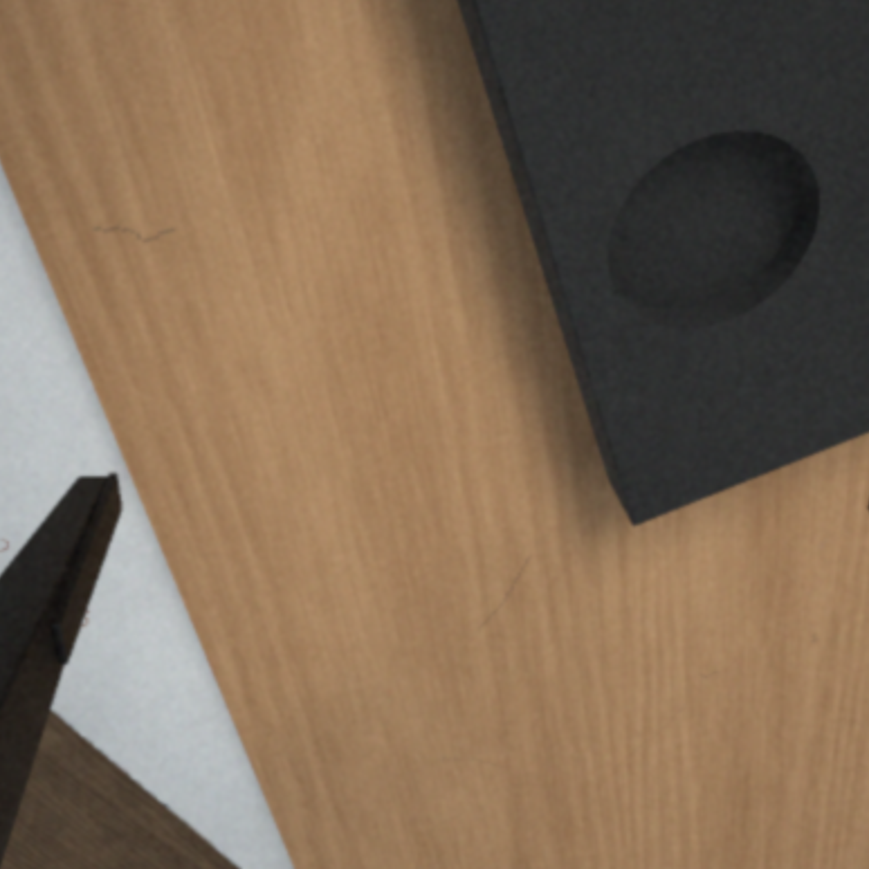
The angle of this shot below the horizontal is 48°.
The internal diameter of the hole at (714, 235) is 3.1 centimetres.
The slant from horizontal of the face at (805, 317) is 0°.
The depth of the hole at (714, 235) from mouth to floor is 0.6 centimetres.
